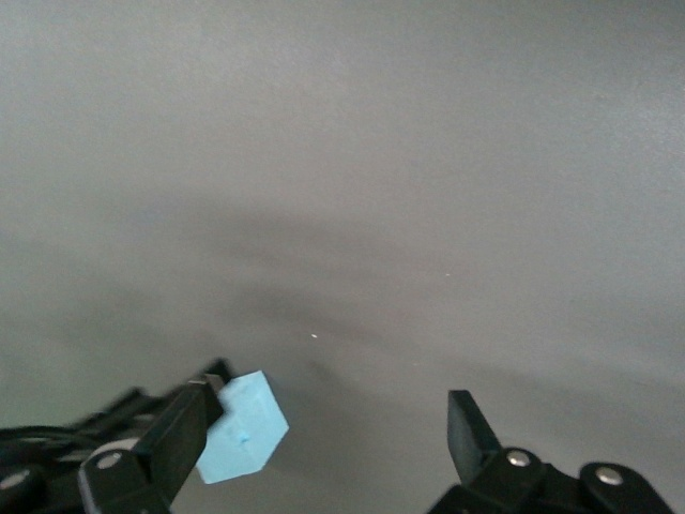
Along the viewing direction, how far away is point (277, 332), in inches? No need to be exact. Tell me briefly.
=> Point (277, 332) appears at a camera distance of 14 in.
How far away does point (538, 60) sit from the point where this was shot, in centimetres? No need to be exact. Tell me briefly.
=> The estimated depth of point (538, 60) from the camera is 27 cm.
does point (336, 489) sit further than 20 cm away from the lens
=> Yep
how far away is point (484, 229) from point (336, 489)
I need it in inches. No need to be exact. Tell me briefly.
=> The 3D distance between point (336, 489) and point (484, 229) comes to 11 in.
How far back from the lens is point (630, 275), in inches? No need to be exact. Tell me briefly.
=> The estimated depth of point (630, 275) from the camera is 11 in.
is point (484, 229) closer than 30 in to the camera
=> Yep
